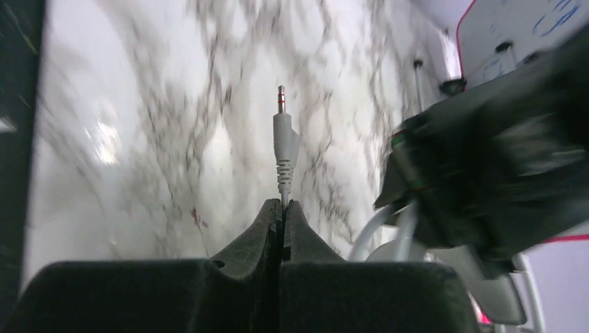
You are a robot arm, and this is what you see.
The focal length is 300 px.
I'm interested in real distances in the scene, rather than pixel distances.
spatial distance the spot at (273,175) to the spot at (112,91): 11.5 centimeters
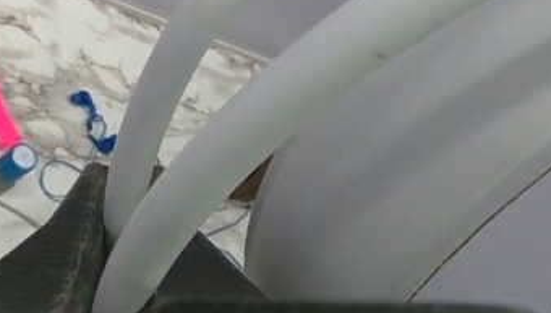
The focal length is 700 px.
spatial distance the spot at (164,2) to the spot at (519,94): 82.5 centimeters
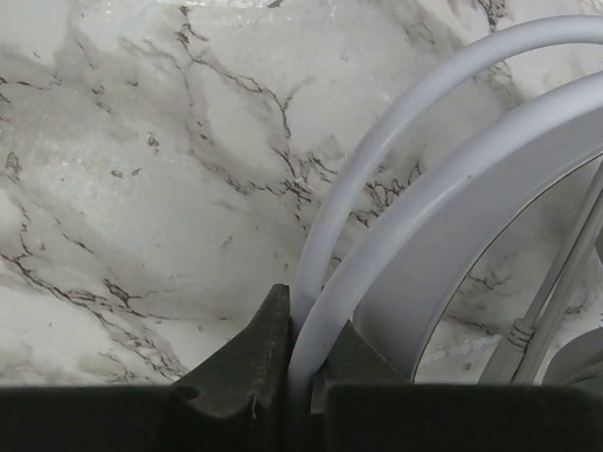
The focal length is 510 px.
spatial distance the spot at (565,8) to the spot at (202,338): 22.5 centimeters
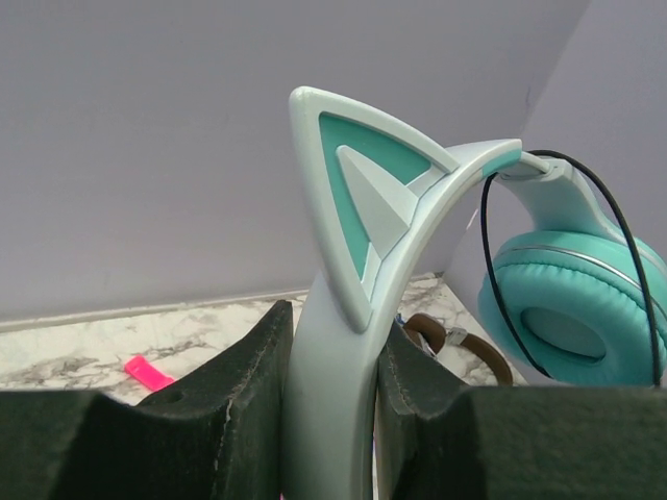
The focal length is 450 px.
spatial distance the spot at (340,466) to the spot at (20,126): 53.3 centimeters
